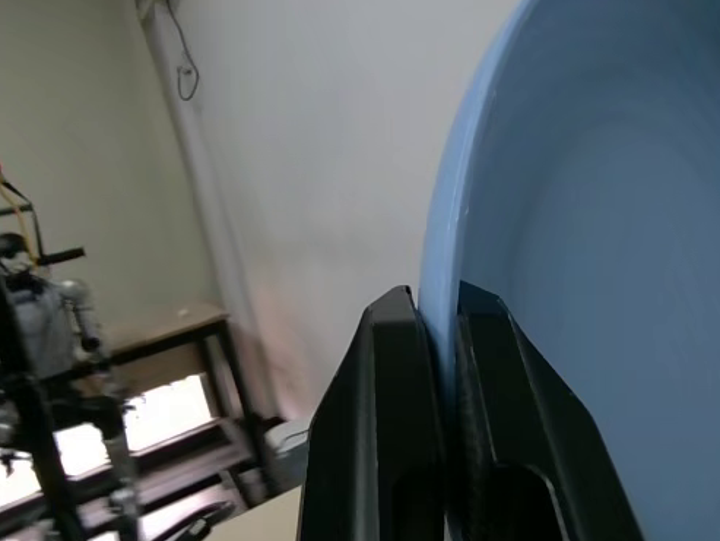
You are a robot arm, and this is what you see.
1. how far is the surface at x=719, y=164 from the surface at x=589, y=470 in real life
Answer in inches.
5.6
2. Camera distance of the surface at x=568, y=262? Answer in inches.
5.3
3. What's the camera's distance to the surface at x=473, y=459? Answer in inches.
2.6
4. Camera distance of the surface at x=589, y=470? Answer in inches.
2.5
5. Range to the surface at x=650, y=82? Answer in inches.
5.9
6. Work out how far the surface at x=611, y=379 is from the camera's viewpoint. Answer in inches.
5.5
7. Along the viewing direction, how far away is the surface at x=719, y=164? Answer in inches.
6.6
